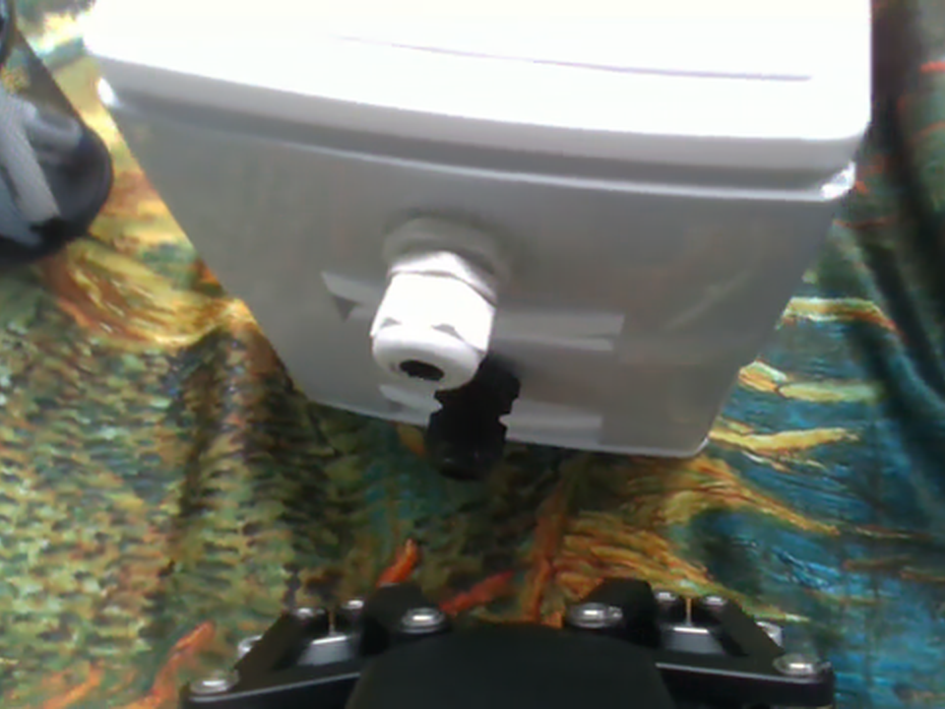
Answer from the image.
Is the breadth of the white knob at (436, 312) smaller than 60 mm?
yes

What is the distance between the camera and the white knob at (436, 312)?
198 mm

